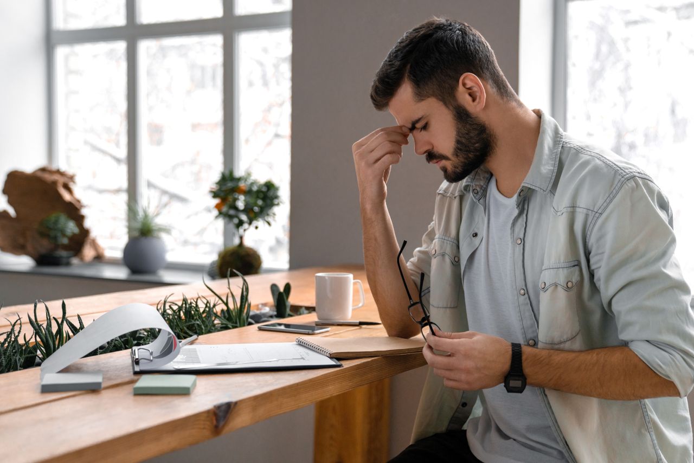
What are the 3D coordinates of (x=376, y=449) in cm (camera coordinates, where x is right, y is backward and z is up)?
(9, -224, -70)

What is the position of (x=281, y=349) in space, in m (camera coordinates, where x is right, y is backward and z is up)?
(-0.12, -1.31, -0.22)

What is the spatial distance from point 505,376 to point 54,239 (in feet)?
11.3

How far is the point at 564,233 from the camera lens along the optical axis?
1276 millimetres

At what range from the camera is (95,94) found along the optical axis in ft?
14.7

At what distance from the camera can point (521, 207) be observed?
141cm

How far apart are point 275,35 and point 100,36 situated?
126 cm

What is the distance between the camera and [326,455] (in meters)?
2.15

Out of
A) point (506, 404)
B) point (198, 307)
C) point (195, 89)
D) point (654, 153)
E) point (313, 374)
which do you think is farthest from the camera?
point (195, 89)

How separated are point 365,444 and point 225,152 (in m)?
2.24

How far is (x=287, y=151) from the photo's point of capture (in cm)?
387

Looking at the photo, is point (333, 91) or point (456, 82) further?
point (333, 91)

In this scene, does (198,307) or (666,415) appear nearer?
(666,415)

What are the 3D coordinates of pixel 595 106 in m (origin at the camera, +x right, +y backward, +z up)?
(1.03, -2.89, 0.52)

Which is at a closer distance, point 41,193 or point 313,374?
point 313,374

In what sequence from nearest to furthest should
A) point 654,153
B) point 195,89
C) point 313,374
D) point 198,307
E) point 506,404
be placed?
1. point 313,374
2. point 506,404
3. point 198,307
4. point 654,153
5. point 195,89

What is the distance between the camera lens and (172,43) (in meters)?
4.18

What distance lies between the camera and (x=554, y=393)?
4.16 feet

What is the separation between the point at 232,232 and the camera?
156 inches

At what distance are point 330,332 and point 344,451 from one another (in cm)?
75

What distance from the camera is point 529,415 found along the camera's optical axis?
1.38 m

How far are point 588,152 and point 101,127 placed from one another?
376 centimetres

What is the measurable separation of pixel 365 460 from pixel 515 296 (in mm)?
1014
